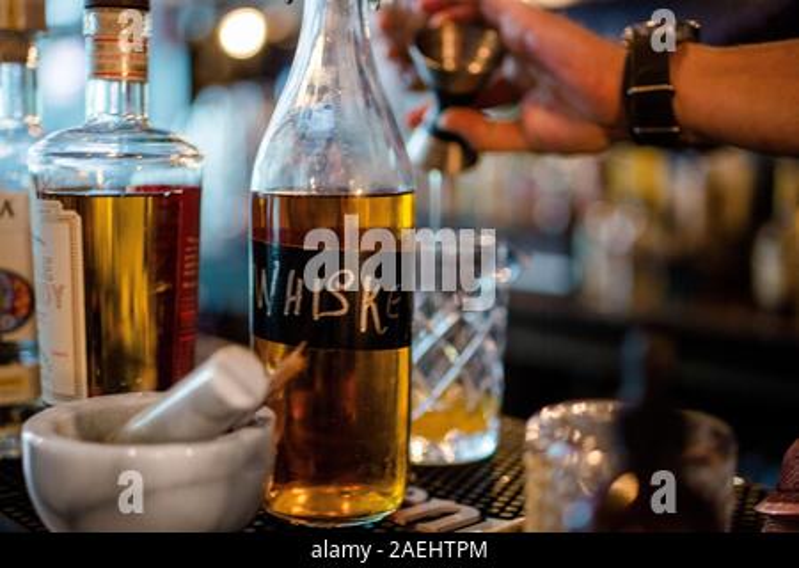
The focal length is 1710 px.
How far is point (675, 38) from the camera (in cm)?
111.2
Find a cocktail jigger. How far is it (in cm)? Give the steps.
Position in the image: (451, 86)
Opposite edges: (435, 169), (462, 23)
Apparent size = sqrt((462 - 435)**2 + (169 - 23)**2) = 148 px
True size ~ 9.8 cm
Distance from the camera = focal length * true size / apparent size = 1710 * 9.8 / 148 = 113.2 cm
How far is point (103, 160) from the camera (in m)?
0.937
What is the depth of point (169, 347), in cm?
93.3
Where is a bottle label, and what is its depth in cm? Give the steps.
Position in the image: (59, 302)
Opposite edges: (55, 201), (64, 400)
Apparent size = sqrt((64 - 55)**2 + (400 - 201)**2) = 199 px
True size ~ 10.7 cm
Distance from the camera = focal length * true size / apparent size = 1710 * 10.7 / 199 = 91.9 cm
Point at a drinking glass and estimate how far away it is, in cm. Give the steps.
Position in the image: (460, 362)
Opposite edges: (444, 464), (480, 238)
Apparent size = sqrt((480 - 444)**2 + (464 - 238)**2) = 229 px
True size ~ 14.4 cm
Distance from the camera = focal length * true size / apparent size = 1710 * 14.4 / 229 = 107.5 cm
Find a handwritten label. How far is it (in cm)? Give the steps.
Position in the image: (324, 306)
Opposite edges: (253, 283), (409, 332)
Apparent size = sqrt((409 - 253)**2 + (332 - 283)**2) = 164 px
True size ~ 8.5 cm
Distance from the camera = focal length * true size / apparent size = 1710 * 8.5 / 164 = 88.6 cm
